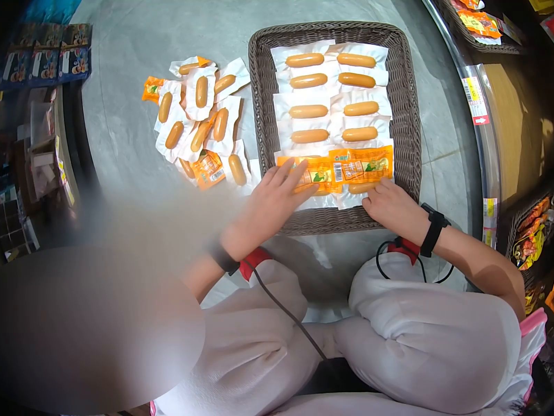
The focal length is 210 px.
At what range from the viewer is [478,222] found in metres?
0.398

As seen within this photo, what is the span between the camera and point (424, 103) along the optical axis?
33.6 cm

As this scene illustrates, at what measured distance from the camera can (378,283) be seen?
32.9cm

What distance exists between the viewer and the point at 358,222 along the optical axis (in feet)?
1.255

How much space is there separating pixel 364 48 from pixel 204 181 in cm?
43.5

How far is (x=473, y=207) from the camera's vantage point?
38.8cm

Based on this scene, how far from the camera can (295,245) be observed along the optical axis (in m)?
0.492

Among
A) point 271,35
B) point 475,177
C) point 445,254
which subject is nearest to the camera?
point 445,254

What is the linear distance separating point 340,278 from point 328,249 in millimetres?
99

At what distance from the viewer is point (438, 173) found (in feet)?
1.256

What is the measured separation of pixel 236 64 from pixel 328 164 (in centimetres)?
28.7

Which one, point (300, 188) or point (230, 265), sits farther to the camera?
point (300, 188)

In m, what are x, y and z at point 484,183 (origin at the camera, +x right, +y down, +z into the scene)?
(0.431, -0.044, 0.284)

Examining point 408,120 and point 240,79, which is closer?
point 408,120

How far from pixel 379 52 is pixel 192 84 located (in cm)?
38.7

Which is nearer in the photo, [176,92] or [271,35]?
[271,35]

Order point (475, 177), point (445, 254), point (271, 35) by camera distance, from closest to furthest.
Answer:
1. point (445, 254)
2. point (271, 35)
3. point (475, 177)

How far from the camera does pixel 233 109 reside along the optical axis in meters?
0.398

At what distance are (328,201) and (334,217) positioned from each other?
3.9 cm

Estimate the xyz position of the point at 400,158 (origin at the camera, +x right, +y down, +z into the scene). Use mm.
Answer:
(237, -93, 354)

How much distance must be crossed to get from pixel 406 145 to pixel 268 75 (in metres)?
0.287

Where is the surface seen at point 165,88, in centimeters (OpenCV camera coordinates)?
(-26.0, -26.5, 38.3)

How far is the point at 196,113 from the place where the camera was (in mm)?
393
